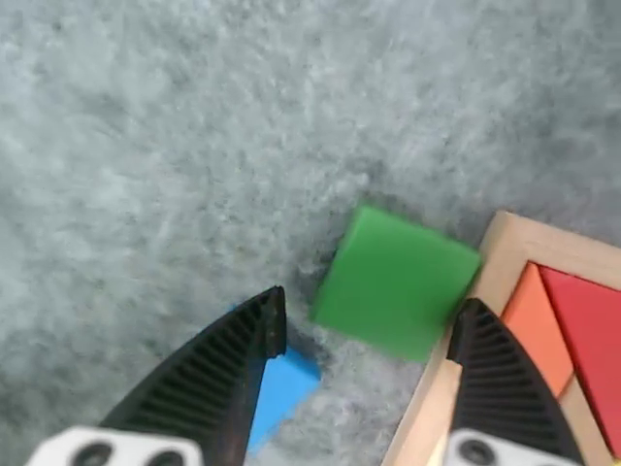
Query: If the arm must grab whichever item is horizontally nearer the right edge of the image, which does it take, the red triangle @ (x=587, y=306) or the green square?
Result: the red triangle
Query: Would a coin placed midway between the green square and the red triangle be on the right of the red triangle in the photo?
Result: no
